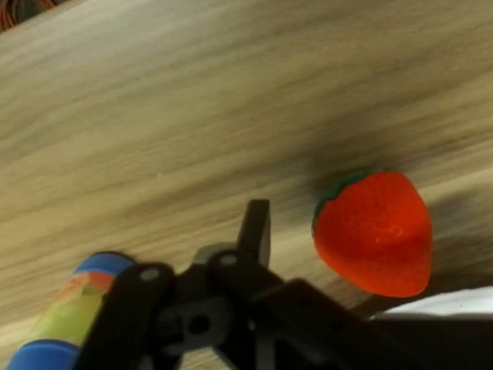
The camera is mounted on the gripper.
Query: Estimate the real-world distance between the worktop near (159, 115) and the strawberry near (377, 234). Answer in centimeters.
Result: 9.7
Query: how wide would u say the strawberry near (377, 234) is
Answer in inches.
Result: 1.7
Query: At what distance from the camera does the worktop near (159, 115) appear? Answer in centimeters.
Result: 17.8
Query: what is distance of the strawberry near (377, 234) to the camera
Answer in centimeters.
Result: 15.3
